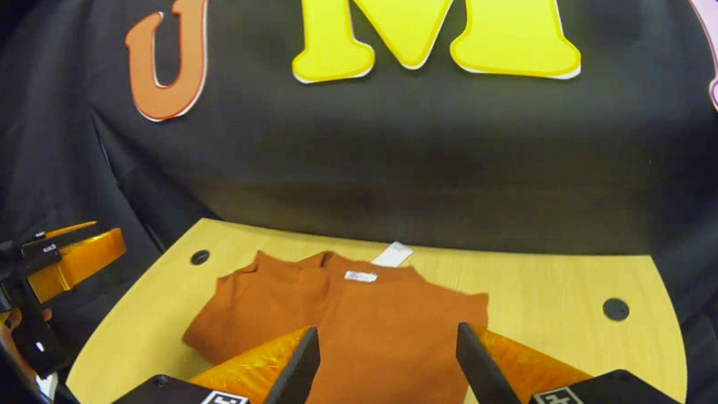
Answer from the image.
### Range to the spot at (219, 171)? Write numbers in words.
twenty inches

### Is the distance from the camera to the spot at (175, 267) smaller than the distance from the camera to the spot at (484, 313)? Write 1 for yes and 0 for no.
0

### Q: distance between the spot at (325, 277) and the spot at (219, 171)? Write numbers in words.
twelve inches

